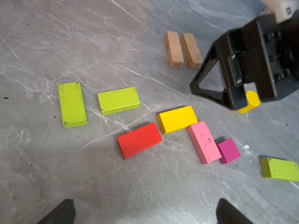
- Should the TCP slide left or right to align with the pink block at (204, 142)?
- Right
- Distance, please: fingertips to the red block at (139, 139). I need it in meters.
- 0.122 meters
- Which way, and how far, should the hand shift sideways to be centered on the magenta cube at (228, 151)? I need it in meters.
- Right: 0.135 meters
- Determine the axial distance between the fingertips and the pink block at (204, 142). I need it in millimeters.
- 133 millimeters
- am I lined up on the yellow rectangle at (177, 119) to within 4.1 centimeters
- Nope
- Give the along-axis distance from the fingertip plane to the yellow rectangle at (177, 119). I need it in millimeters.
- 153 millimeters
